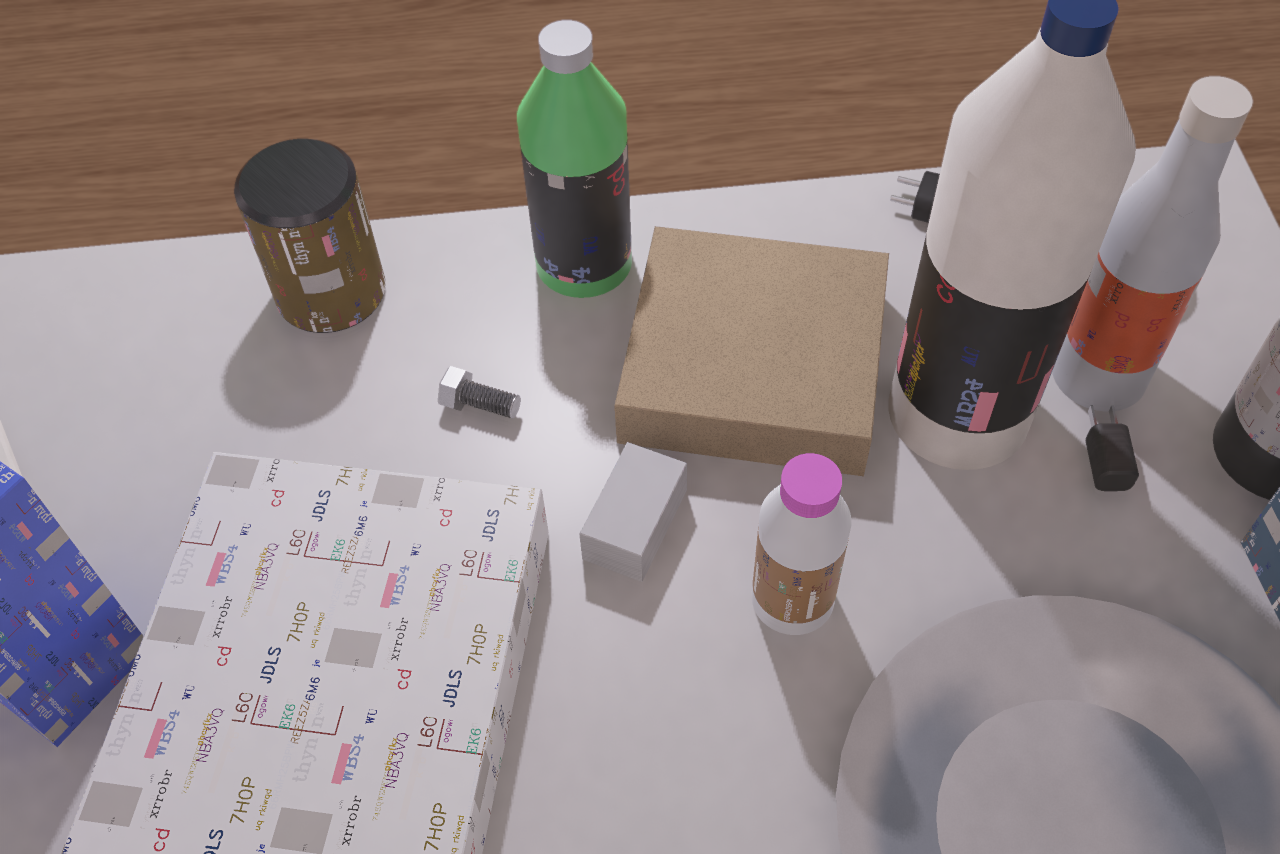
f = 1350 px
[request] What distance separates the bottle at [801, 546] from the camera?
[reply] 0.687 metres
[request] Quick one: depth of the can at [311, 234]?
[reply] 0.813 metres
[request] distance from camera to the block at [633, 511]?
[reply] 0.776 metres
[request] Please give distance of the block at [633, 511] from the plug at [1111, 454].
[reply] 0.286 metres
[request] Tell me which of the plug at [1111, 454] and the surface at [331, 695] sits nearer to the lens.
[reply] The surface at [331, 695]
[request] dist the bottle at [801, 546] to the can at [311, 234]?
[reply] 0.353 metres
